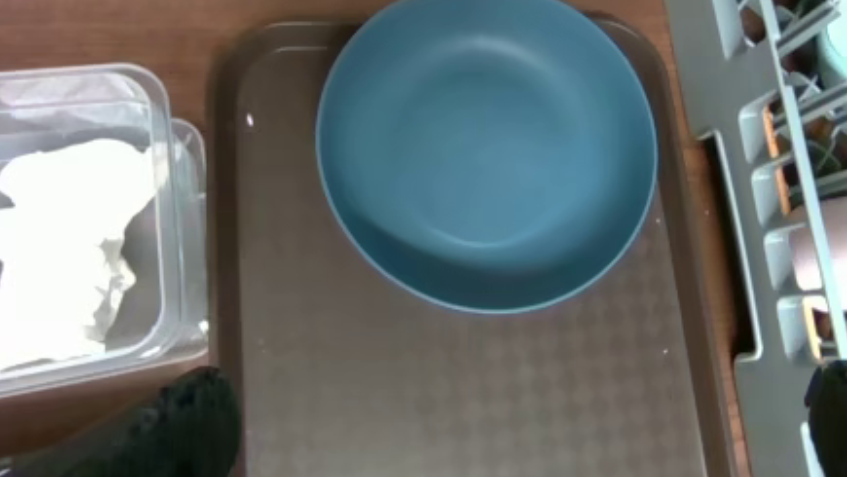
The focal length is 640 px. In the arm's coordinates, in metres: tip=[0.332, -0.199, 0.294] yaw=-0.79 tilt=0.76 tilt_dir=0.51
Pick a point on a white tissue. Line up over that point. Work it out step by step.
White tissue: pixel (78, 189)
Going straight down, the gripper lands at: (392, 358)
Error right in the picture ~ -0.169 m
Error up in the picture ~ 0.084 m
Picture right, in the arm's axes = (cos(yaw), sin(yaw)) = (cos(-0.79), sin(-0.79)) = (0.704, -0.710)
Picture up, in the arm's axes = (-sin(yaw), cos(yaw)) = (0.710, 0.704)
Move = error right * picture right + error up * picture up = -0.169 * (0.704, -0.710) + 0.084 * (0.710, 0.704) = (-0.059, 0.179) m
Goal = tip + move = (0.332, -0.199) + (-0.059, 0.179) = (0.273, -0.020) m
Length of the move = sqrt((-0.059)**2 + 0.179**2) = 0.188 m
Lined up before the move (within 0.02 m)? 0.188 >= 0.02, so no
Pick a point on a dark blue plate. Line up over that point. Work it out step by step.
Dark blue plate: pixel (485, 137)
Going straight down, the gripper lands at: (392, 358)
Error right in the picture ~ 0.052 m
Error up in the picture ~ 0.140 m
Picture right, in the arm's axes = (cos(yaw), sin(yaw)) = (cos(-0.79), sin(-0.79)) = (0.704, -0.710)
Picture up, in the arm's axes = (-sin(yaw), cos(yaw)) = (0.710, 0.704)
Move = error right * picture right + error up * picture up = 0.052 * (0.704, -0.710) + 0.140 * (0.710, 0.704) = (0.136, 0.062) m
Goal = tip + move = (0.332, -0.199) + (0.136, 0.062) = (0.468, -0.137) m
Length of the move = sqrt(0.136**2 + 0.062**2) = 0.149 m
Lined up before the move (within 0.02 m)? 0.149 >= 0.02, so no
